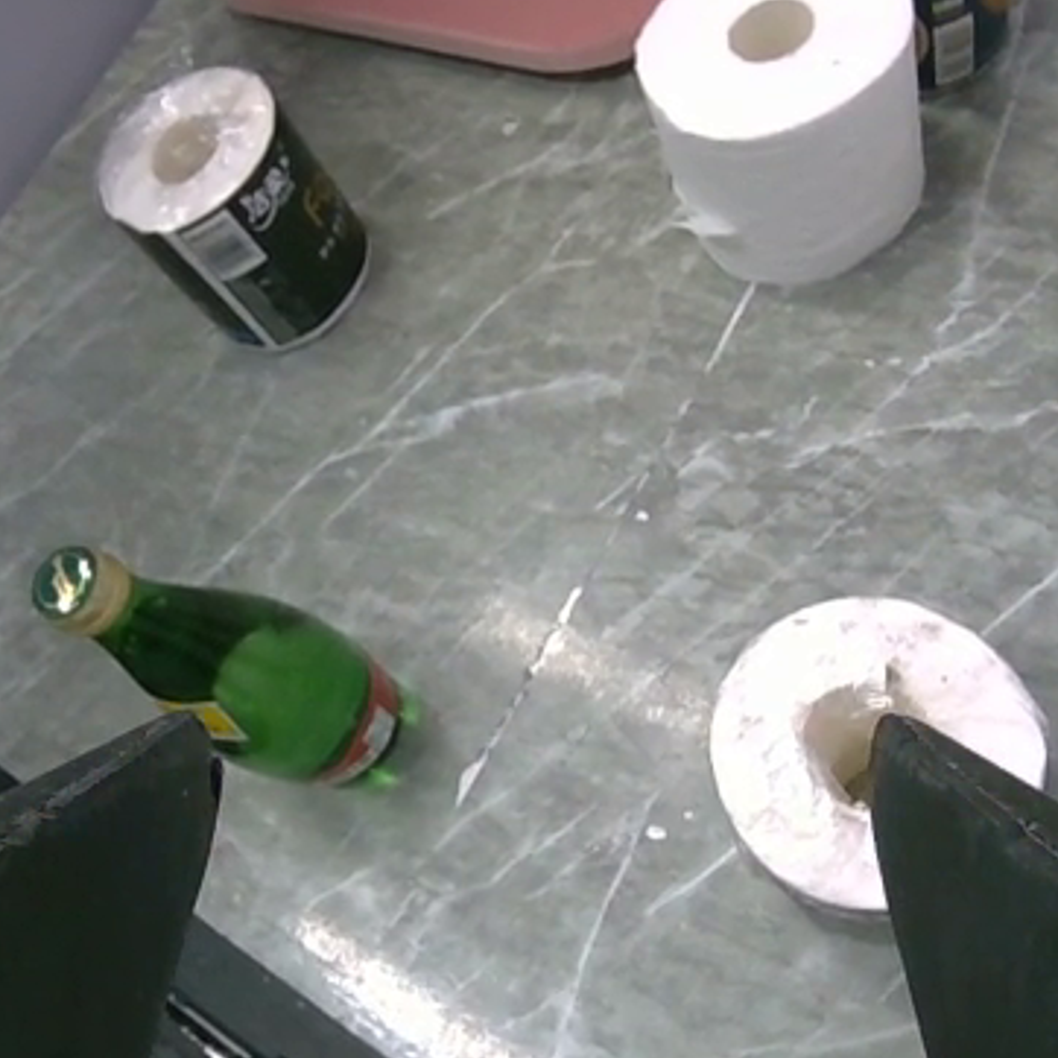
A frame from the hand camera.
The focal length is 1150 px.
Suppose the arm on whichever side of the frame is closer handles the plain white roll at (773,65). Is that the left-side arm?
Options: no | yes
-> no
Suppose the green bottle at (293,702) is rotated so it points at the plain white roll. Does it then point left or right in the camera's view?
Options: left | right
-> right
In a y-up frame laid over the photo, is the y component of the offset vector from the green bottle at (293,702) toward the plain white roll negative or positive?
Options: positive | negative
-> positive
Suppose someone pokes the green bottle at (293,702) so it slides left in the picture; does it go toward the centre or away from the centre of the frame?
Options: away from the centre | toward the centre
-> away from the centre
